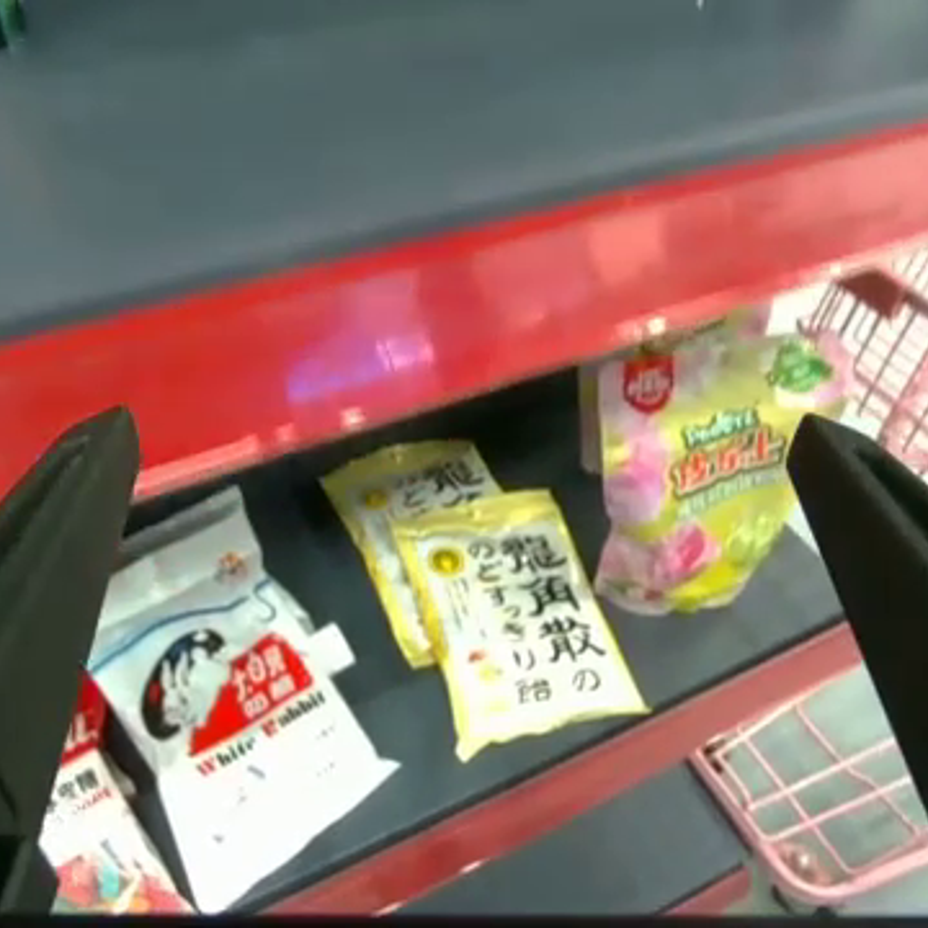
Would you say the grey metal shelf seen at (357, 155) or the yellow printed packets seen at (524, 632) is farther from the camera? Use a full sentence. Between the yellow printed packets seen at (524, 632) and the grey metal shelf seen at (357, 155), the one that lies farther from the camera is the yellow printed packets.
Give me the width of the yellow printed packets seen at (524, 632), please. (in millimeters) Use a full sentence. In reality, the yellow printed packets seen at (524, 632) is 123 mm wide.
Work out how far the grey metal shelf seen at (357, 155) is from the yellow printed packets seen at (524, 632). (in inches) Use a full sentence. The distance separating the grey metal shelf seen at (357, 155) and the yellow printed packets seen at (524, 632) is roughly 16.3 in.
